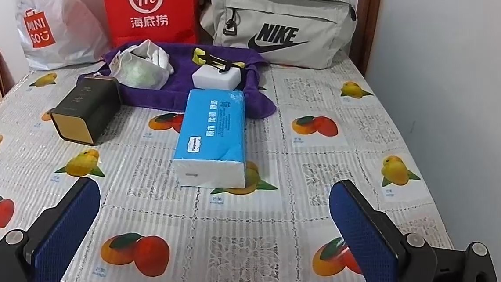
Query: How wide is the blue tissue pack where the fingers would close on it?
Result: 8.5 cm.
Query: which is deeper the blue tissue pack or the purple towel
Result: The purple towel.
